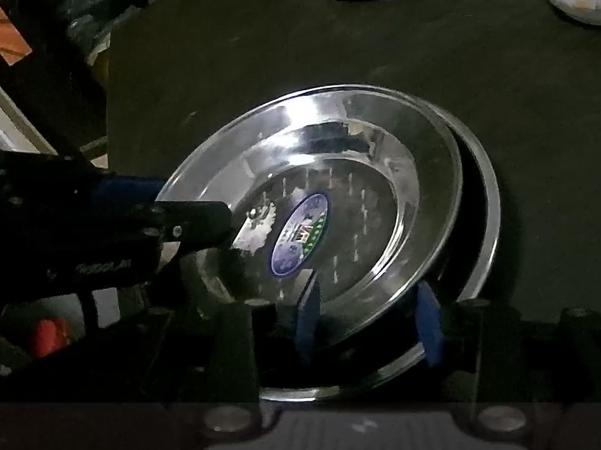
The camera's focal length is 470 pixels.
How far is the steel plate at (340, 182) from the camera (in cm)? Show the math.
Actual span ≈ 13.1 cm
Edges: (208, 288), (443, 120)
Apparent span = √((443 - 208)² + (288 - 120)²) = 289 px
Distance = focal length × actual span / apparent span = 470 × 13.1 / 289 = 21.3 cm
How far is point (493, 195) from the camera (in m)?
0.184
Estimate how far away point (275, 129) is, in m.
0.238
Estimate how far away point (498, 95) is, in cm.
26.8
